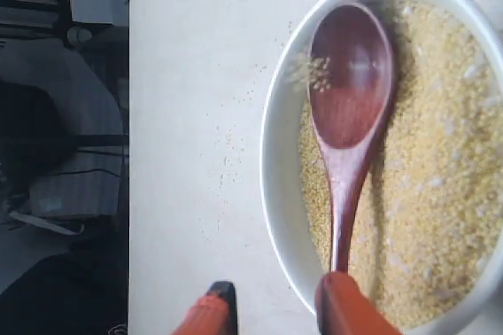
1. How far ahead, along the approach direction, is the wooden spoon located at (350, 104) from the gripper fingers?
6.0 centimetres
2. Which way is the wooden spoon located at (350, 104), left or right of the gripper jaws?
Right
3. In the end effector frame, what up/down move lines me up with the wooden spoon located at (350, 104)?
4.9 centimetres up
